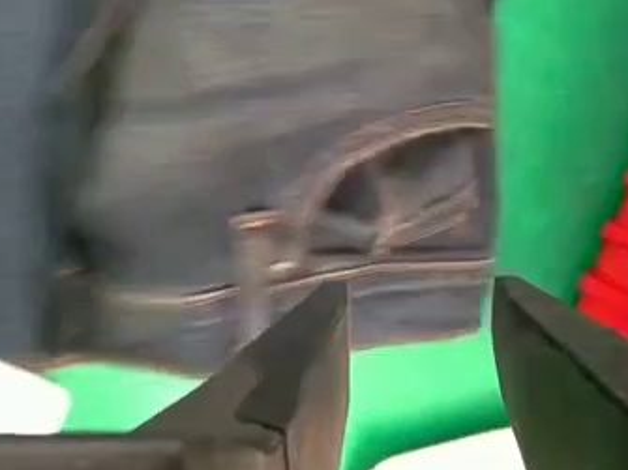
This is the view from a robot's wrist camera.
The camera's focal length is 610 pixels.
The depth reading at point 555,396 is 78 mm.
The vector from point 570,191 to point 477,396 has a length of 127 mm.
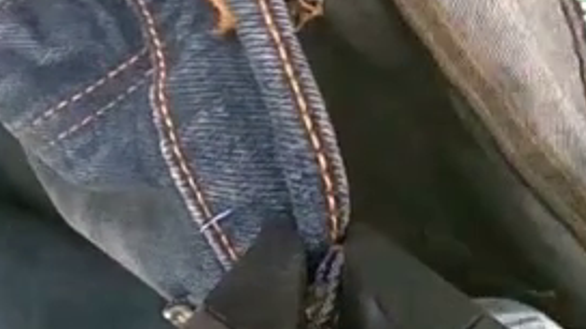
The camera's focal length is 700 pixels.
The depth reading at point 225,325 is 71 mm.
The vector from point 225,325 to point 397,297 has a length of 20 mm.
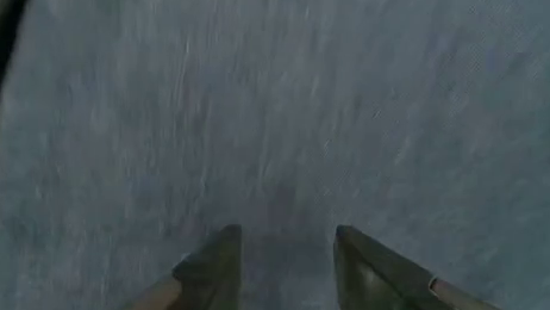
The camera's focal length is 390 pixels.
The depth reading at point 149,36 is 113 mm.
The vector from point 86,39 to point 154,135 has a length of 33 mm.
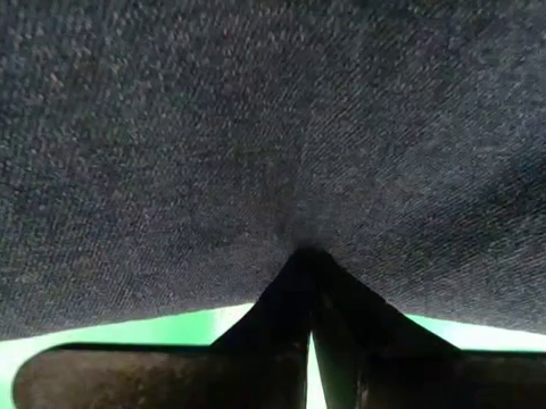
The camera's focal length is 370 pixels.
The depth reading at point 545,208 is 98 mm.
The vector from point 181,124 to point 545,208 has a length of 95 mm.
